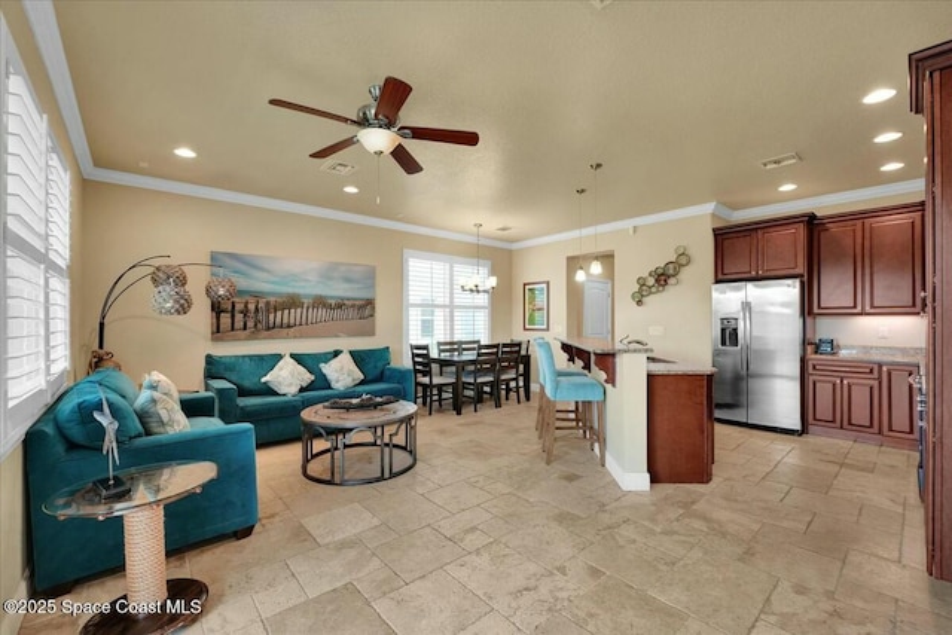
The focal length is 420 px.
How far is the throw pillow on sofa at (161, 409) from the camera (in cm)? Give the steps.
Edge pixels: (135, 412), (184, 412)
Real size ≈ 29.4 cm
Size in pixels = 184 − 135 = 49 px
Distance from the camera = focal length × real size ÷ size in pixels = 420 × 29.4 ÷ 49 = 252.0 cm
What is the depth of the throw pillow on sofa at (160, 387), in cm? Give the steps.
Edge pixels: (142, 383), (180, 397)
Real size ≈ 29.4 cm
Size in pixels = √((180 − 142)² + (397 − 383)²) = 40 px
Distance from the camera = focal length × real size ÷ size in pixels = 420 × 29.4 ÷ 40 = 308.7 cm
